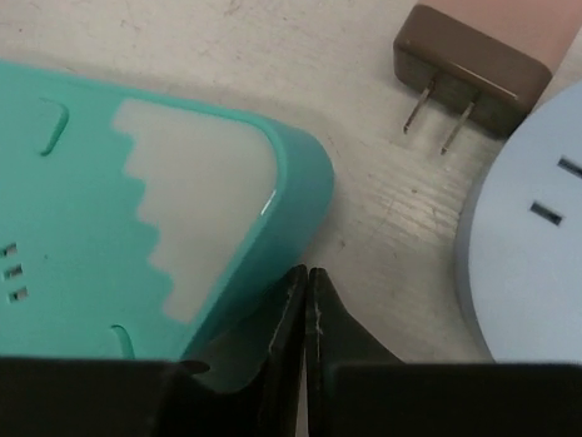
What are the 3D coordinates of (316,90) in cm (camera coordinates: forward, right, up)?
(16.0, 0.8, 4.1)

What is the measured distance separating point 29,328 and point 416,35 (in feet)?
0.422

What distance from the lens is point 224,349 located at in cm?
8.6

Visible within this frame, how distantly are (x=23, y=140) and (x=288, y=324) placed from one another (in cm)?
9.3

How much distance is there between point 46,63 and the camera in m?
0.185

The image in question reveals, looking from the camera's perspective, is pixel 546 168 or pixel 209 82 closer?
pixel 546 168

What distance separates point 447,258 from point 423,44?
2.43 inches

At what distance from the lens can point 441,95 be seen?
140mm

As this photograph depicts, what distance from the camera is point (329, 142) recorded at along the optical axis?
157 millimetres

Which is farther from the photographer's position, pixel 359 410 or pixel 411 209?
pixel 411 209

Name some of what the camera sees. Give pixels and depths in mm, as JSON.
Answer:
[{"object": "brown-and-pink plug adapter", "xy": [496, 31], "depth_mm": 122}]

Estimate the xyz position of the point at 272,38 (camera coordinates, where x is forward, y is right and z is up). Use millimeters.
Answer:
(165, -6, 60)

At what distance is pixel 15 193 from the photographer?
0.454 feet

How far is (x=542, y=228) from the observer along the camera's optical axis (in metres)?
0.113

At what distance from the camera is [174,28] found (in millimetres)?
174

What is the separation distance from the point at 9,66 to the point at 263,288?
9.6 centimetres

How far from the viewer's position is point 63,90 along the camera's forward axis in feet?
0.446

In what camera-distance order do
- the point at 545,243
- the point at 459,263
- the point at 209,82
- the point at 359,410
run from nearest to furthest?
the point at 359,410 → the point at 545,243 → the point at 459,263 → the point at 209,82
